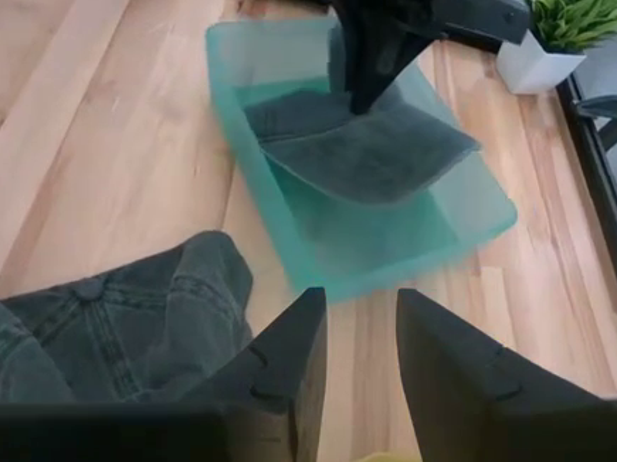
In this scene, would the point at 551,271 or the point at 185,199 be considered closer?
the point at 185,199

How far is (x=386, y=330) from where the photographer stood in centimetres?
36.3

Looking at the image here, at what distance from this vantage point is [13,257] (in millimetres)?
324

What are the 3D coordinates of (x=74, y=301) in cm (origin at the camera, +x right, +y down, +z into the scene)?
(-15.5, 4.7, 31.0)

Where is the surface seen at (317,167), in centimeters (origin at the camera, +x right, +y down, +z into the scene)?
(0.6, -4.4, 32.4)

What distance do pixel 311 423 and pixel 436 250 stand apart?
0.362 metres

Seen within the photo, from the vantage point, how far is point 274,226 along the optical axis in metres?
0.375

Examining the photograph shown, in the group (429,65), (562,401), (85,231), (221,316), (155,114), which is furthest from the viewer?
(429,65)

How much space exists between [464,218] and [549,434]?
411 millimetres

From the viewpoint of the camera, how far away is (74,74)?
0.418 metres

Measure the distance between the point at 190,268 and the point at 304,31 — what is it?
0.271 m

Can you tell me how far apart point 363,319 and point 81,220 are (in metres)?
0.228

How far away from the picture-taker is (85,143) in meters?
0.384

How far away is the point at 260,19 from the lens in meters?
0.522

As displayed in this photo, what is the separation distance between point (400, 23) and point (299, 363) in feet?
0.879

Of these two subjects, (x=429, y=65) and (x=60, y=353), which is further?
(x=429, y=65)

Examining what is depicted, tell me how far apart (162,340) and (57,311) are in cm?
7.0

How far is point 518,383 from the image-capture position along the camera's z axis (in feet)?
0.206

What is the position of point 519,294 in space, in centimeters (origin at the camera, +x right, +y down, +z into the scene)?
(19.4, 5.8, 41.3)

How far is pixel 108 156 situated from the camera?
15.07 inches

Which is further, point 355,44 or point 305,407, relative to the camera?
point 355,44

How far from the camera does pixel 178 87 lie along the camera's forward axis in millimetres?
440

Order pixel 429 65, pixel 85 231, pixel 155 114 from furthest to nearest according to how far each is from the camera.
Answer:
pixel 429 65 > pixel 155 114 > pixel 85 231
